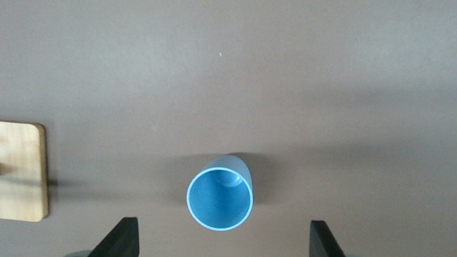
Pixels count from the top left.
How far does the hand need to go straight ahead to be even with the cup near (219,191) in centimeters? 26.8 cm.
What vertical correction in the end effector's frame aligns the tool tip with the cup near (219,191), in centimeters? 6.1 cm down.
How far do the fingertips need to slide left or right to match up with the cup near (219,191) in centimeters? 2.5 cm to the left.
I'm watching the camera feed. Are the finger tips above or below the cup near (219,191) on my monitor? Below.
